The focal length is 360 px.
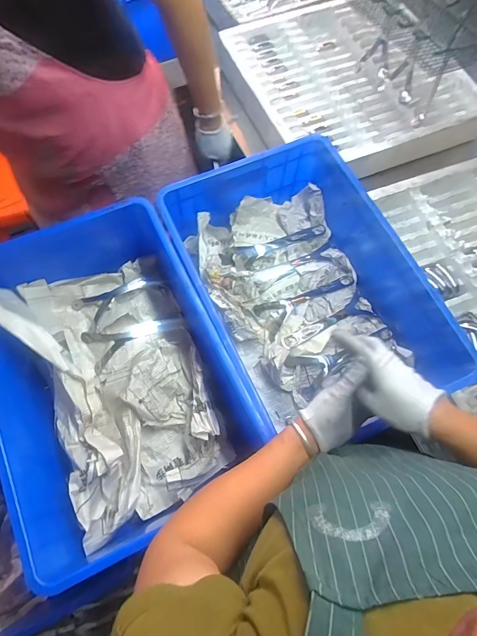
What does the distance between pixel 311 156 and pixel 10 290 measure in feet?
2.095

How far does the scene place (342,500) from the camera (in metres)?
0.282

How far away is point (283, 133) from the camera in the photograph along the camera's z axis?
88.9 cm

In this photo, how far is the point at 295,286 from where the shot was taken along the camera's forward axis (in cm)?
72.9

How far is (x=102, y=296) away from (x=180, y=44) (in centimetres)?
46.3

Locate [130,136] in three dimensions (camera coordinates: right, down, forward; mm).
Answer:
(-206, -343, 680)

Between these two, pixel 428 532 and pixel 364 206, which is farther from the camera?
pixel 364 206

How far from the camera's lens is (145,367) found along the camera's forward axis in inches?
25.36

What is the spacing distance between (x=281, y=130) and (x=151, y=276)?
481mm

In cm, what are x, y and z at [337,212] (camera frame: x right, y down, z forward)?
(20.0, -21.3, 74.5)

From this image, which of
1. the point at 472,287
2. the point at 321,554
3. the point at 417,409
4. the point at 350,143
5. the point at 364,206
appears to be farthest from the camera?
the point at 350,143

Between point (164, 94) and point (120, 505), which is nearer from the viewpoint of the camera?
point (120, 505)

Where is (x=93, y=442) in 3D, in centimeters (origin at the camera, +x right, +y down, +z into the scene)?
(-23.2, 19.9, 55.2)

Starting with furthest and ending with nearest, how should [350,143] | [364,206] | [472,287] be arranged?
[350,143] → [472,287] → [364,206]

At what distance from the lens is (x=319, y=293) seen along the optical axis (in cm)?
73.5

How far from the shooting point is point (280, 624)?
0.652 ft

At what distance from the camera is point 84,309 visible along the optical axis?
0.741m

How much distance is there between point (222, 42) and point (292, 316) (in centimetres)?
80.8

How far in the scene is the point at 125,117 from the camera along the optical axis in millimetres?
656

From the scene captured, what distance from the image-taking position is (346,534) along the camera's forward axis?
250 millimetres

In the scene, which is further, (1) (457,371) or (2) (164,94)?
(2) (164,94)

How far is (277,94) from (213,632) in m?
1.065

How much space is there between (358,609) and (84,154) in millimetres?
739
